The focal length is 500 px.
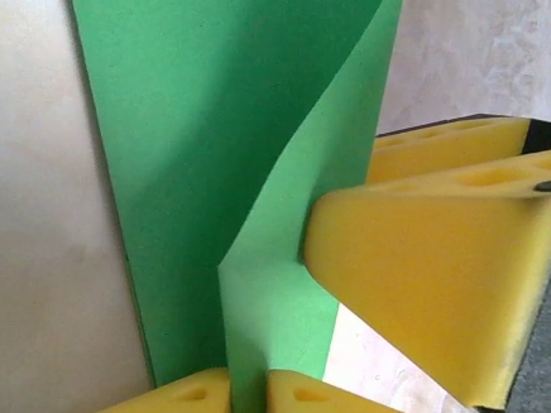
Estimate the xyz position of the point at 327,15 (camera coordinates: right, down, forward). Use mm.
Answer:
(11, -39, 102)

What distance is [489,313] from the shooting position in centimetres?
7.1

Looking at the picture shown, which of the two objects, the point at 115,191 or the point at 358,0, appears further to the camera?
the point at 358,0

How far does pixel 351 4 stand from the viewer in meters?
0.102

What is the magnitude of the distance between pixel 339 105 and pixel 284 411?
0.173 ft

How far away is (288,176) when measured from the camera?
0.086 meters

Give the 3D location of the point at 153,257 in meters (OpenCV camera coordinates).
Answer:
(-0.021, 0.009, 0.086)

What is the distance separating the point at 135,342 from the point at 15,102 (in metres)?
0.045

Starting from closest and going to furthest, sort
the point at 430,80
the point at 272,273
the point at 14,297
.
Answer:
1. the point at 14,297
2. the point at 272,273
3. the point at 430,80

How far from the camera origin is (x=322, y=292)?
104 millimetres

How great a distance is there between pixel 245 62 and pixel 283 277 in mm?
42

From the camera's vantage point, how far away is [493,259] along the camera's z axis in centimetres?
7.0

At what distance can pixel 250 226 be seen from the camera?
0.273 feet

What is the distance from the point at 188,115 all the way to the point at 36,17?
29mm

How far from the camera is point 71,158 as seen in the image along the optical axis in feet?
0.237

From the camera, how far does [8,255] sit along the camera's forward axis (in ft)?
0.216

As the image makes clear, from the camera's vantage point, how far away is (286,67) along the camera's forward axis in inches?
4.00

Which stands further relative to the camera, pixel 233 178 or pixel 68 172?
pixel 233 178

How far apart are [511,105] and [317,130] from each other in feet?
0.965

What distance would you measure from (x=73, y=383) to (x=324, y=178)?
0.055m

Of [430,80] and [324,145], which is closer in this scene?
[324,145]

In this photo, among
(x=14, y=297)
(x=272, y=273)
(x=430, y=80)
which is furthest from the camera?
(x=430, y=80)

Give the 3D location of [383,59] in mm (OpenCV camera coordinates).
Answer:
(21, -29, 99)
